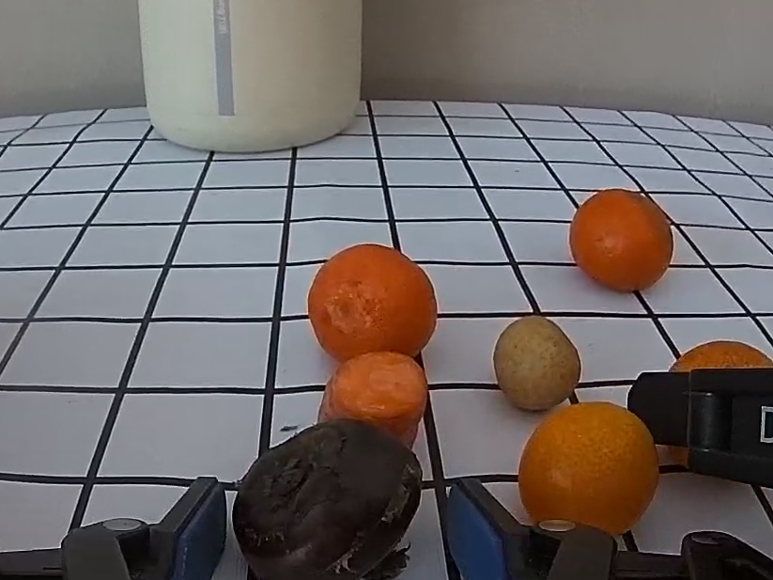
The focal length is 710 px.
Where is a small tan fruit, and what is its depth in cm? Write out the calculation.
Pixel: (538, 365)
Opposite edges: (499, 387), (569, 340)
Size in the image = sqrt((569 - 499)^2 + (387 - 340)^2) = 84 px
True size: about 2.4 cm
Depth = focal length * true size / size in the image = 710 * 2.4 / 84 = 20.3 cm
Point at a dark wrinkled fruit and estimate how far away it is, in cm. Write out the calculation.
Pixel: (325, 509)
Opposite edges: (235, 534), (421, 480)
Size in the image = sqrt((421 - 235)^2 + (534 - 480)^2) = 194 px
True size: about 3.9 cm
Depth = focal length * true size / size in the image = 710 * 3.9 / 194 = 14.3 cm
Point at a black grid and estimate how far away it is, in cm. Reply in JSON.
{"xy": [105, 289], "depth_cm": 26.2}
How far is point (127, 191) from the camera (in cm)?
34.3
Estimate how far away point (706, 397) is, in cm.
11.3
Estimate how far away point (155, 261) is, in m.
0.281
